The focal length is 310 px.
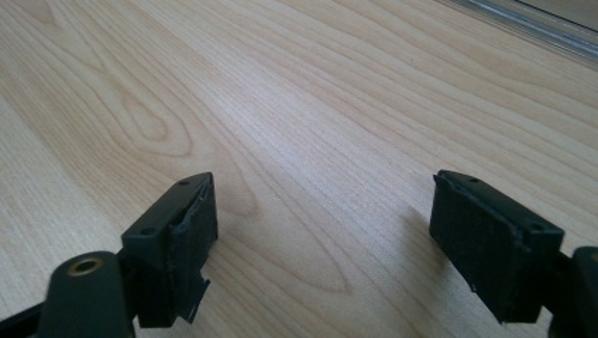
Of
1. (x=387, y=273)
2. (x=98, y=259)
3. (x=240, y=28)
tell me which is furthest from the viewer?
(x=240, y=28)

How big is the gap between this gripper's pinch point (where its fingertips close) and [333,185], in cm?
0.4

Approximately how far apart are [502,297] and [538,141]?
0.088 metres

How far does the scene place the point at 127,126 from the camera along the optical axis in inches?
4.97

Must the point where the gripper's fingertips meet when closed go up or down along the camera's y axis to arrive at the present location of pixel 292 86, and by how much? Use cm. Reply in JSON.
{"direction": "up", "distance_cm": 4.3}

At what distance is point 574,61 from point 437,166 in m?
0.097

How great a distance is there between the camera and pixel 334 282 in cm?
9.6

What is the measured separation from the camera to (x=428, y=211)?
0.108m

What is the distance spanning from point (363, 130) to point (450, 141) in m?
0.035

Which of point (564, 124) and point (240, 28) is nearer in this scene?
point (564, 124)

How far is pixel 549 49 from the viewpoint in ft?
0.488

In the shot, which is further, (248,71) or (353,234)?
(248,71)

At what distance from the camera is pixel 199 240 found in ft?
0.245

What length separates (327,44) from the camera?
152mm

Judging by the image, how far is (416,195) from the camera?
0.363ft

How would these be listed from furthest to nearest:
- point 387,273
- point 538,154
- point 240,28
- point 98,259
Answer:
1. point 240,28
2. point 538,154
3. point 387,273
4. point 98,259

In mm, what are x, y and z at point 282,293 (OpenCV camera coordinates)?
(-5, 39, 94)

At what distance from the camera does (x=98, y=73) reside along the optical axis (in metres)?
0.141

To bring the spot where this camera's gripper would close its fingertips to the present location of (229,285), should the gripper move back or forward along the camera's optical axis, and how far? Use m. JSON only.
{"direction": "back", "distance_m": 0.017}

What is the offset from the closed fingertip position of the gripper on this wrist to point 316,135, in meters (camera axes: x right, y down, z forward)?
(-0.002, -0.020, 0.011)

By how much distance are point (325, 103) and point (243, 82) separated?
39 millimetres

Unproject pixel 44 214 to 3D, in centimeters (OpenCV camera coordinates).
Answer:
(-8.9, 1.6, 10.6)

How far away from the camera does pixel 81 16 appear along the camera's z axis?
0.163 m

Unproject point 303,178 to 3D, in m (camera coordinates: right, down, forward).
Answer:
(0.002, 0.004, 0.114)

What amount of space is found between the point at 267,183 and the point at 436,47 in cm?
11.0

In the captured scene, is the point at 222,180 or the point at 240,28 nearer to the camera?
the point at 222,180

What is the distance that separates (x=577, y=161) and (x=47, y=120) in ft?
0.703
